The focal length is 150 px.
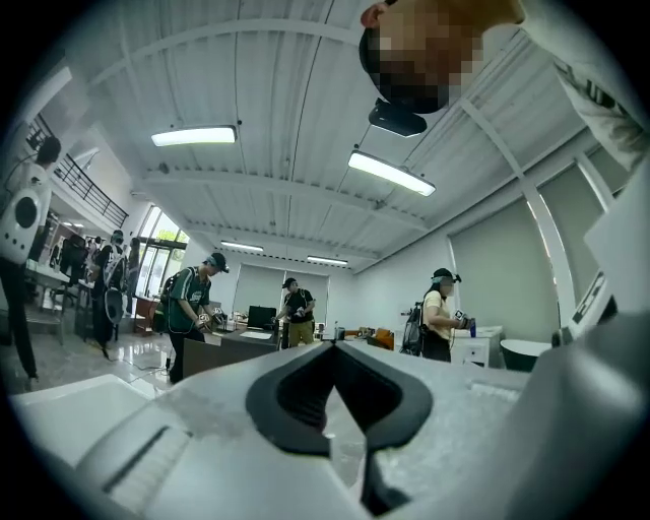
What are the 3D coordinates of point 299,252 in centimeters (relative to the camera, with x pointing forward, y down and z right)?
(460.2, -37.8, -96.1)

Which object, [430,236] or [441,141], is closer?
[441,141]

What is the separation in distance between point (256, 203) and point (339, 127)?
6.504 ft

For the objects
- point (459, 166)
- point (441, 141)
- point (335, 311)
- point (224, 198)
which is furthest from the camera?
point (335, 311)

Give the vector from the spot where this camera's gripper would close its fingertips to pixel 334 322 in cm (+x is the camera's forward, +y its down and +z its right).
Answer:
(486.8, 189.8, 12.8)

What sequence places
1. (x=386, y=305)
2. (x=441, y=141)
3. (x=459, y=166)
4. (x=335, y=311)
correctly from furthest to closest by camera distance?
(x=335, y=311) > (x=386, y=305) > (x=459, y=166) > (x=441, y=141)

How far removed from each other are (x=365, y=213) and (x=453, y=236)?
174.0 centimetres

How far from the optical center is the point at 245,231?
139.24 inches

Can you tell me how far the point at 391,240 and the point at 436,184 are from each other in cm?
183.4

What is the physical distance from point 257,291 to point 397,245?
177.39 inches

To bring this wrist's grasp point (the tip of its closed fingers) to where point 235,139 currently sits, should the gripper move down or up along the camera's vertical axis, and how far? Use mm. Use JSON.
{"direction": "up", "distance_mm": 1334}

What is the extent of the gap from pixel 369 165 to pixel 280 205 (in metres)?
1.802

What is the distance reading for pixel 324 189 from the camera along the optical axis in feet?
7.228

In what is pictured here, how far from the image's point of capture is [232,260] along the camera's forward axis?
15.411 ft

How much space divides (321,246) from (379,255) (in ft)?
5.385

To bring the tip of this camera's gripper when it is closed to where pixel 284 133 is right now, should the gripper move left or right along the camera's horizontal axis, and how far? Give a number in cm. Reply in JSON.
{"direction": "left", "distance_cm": 52.7}

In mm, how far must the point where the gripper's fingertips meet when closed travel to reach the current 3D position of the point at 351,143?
2028

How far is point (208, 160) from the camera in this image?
5.284 ft

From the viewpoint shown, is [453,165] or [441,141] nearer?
[441,141]

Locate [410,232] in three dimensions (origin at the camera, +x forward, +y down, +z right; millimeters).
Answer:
(3122, -725, 1771)

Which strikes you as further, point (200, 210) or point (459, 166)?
point (200, 210)

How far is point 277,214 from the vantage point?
293.1 cm

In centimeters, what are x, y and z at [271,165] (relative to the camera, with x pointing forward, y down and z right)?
(181.0, -137.4, -80.9)

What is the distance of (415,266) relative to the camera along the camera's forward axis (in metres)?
3.150

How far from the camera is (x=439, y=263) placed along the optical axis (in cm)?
260.1

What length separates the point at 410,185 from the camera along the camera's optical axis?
5.312 feet

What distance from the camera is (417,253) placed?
313.9 centimetres
